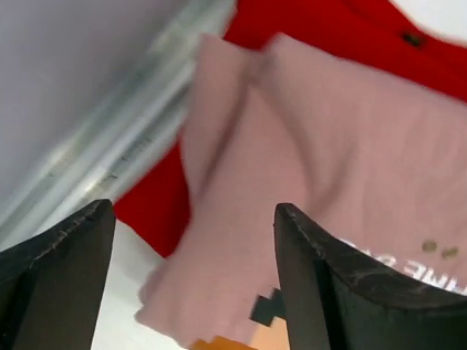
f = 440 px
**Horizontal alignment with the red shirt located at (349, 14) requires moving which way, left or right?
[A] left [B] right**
B

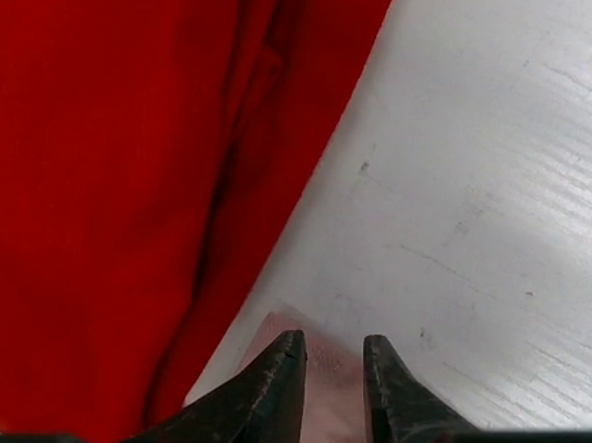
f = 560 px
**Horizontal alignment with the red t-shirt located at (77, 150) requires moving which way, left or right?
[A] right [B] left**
B

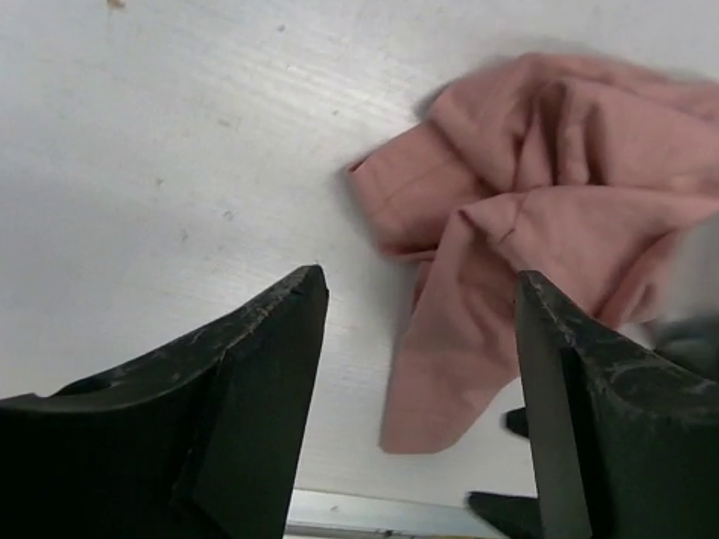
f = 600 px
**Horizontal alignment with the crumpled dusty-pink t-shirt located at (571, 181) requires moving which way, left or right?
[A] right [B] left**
A

